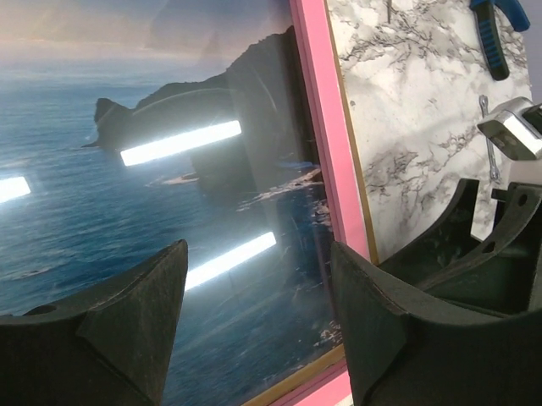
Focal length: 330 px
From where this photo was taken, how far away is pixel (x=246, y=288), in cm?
Pixel (x=246, y=288) lies at roughly 23.6 centimeters from the camera.
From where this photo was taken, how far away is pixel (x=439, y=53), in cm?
Pixel (x=439, y=53) lies at roughly 36.9 centimeters from the camera.
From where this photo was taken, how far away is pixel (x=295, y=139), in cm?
Pixel (x=295, y=139) lies at roughly 26.0 centimeters from the camera.
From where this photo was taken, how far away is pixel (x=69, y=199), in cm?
Pixel (x=69, y=199) lies at roughly 18.0 centimeters from the camera.
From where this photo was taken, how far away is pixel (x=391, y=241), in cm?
Pixel (x=391, y=241) lies at roughly 32.6 centimeters from the camera.
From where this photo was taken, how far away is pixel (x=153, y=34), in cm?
Pixel (x=153, y=34) lies at roughly 20.4 centimeters from the camera.
